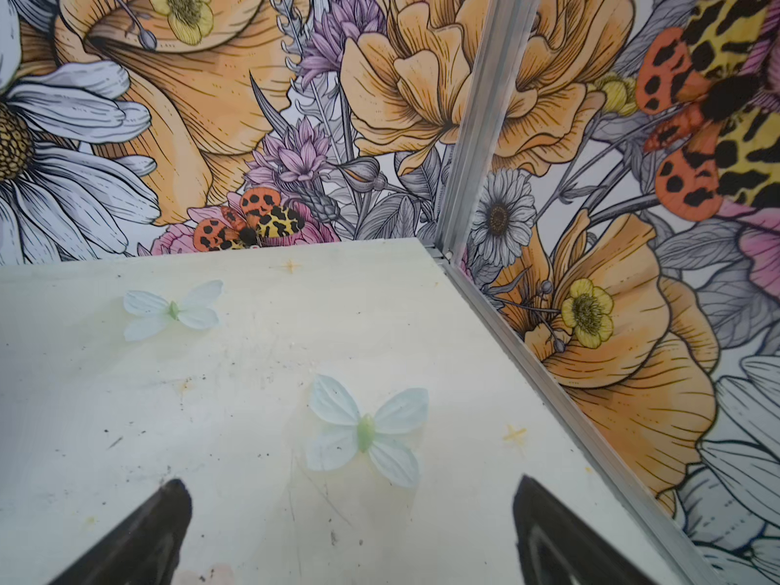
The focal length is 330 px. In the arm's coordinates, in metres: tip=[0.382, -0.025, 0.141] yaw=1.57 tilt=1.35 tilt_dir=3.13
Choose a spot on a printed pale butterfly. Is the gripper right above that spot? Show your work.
Printed pale butterfly: at (741, 66)
Going straight down, the gripper lands: below the image
Gap right in the image ≈ 0.255 m
Gap up in the image ≈ 0.220 m
Image right, in the arm's axes = (cos(yaw), sin(yaw)) = (cos(1.57), sin(1.57)) = (0.001, 1.000)
Image up, in the arm's axes = (-sin(yaw), cos(yaw)) = (-1.000, 0.001)
Move = gap right × image right + gap up × image up = 0.255 × (0.001, 1.000) + 0.220 × (-1.000, 0.001) = (-0.220, 0.255) m
New position = tip + move = (0.382, -0.025) + (-0.220, 0.255) = (0.162, 0.230) m
Length of the move = √((-0.220)² + 0.255²) = 0.337 m
Lined up (within 0.02 m)? 0.337 ≥ 0.02, so no
